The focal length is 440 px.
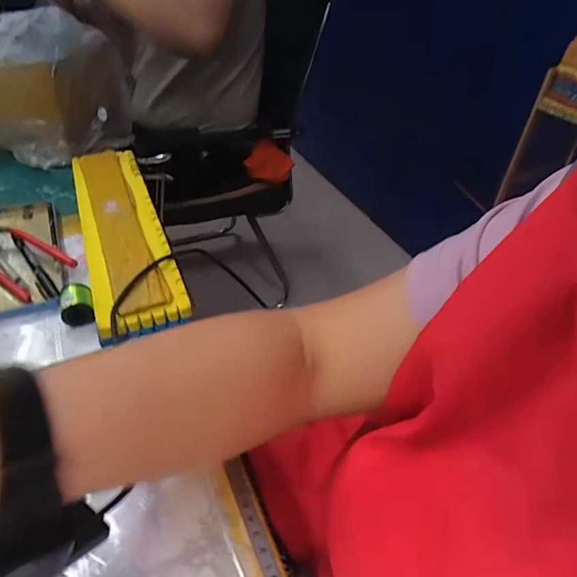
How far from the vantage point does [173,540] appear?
270 mm

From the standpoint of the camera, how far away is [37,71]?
1.774 feet

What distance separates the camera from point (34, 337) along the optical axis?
1.281ft

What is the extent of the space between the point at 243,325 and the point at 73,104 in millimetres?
492

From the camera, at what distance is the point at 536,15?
0.468 m

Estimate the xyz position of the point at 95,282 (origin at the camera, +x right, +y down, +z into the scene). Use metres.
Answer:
(-0.179, -0.006, 0.413)

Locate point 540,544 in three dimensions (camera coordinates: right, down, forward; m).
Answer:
(0.087, 0.089, 0.154)

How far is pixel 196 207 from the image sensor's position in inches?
42.04

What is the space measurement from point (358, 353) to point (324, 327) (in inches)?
1.08

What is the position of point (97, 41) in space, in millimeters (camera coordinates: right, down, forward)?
(-263, -341, 612)

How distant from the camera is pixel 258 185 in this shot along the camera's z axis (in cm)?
105.2

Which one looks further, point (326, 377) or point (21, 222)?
point (21, 222)

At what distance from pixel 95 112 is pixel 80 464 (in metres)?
0.574

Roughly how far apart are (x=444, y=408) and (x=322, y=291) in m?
1.363

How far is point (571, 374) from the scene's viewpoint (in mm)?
157

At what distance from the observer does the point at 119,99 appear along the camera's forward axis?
677 mm

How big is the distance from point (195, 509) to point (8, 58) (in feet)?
1.836

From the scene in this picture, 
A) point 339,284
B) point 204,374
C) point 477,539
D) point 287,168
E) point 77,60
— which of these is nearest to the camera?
point 477,539

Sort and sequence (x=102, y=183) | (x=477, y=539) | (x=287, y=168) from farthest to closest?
(x=287, y=168) → (x=102, y=183) → (x=477, y=539)

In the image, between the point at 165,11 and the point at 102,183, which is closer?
the point at 102,183

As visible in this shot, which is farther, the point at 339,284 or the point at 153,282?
the point at 339,284

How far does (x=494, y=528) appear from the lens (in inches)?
6.70

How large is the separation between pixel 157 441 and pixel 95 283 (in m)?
0.223
